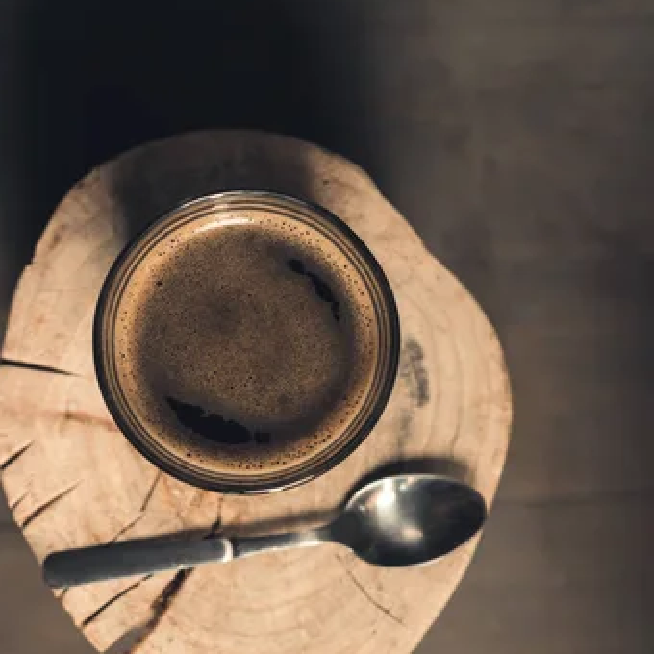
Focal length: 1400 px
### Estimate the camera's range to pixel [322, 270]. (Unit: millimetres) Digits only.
405

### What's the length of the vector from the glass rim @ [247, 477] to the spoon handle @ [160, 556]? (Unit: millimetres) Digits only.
35

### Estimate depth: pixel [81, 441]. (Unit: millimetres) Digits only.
398

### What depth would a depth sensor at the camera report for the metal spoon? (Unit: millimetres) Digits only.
398

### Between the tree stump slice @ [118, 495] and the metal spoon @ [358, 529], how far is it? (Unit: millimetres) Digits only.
69

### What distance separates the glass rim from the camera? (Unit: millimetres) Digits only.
381

